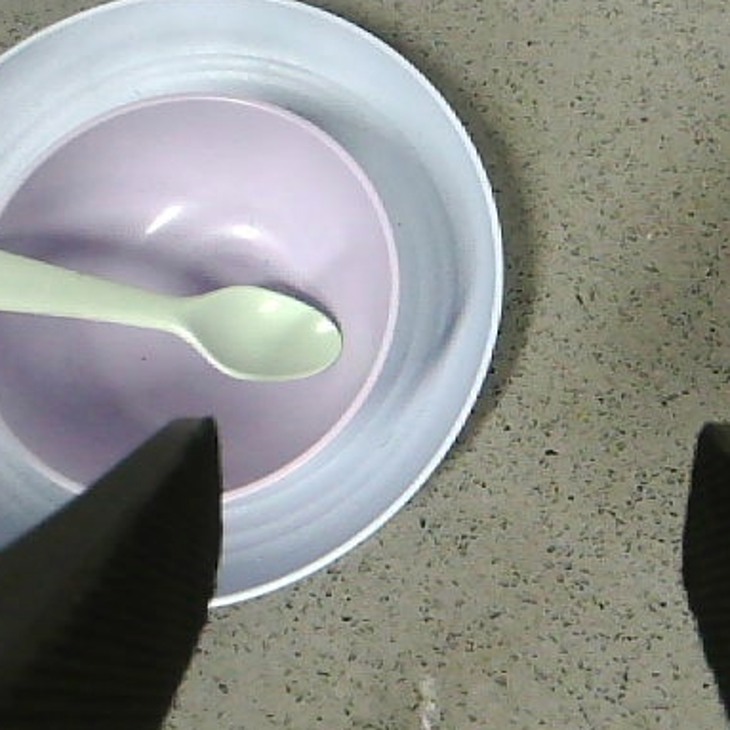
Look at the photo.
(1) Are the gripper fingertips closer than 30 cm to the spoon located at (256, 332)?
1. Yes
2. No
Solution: 1. Yes
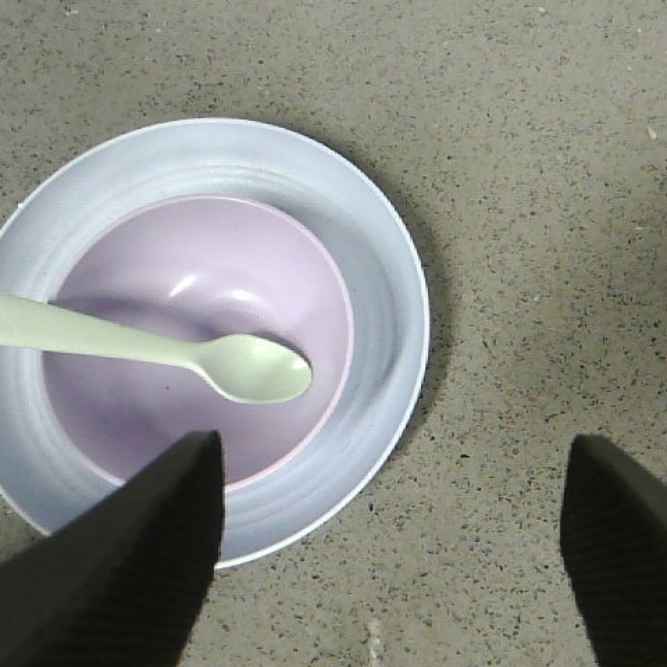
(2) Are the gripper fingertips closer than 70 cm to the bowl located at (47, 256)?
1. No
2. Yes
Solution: 2. Yes
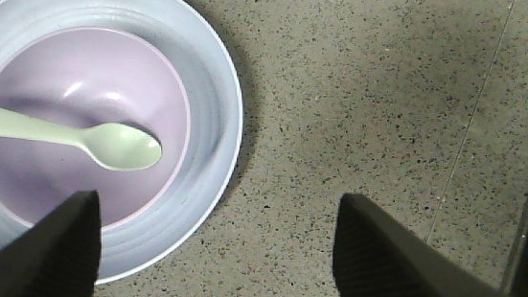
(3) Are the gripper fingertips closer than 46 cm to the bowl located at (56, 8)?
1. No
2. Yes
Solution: 2. Yes
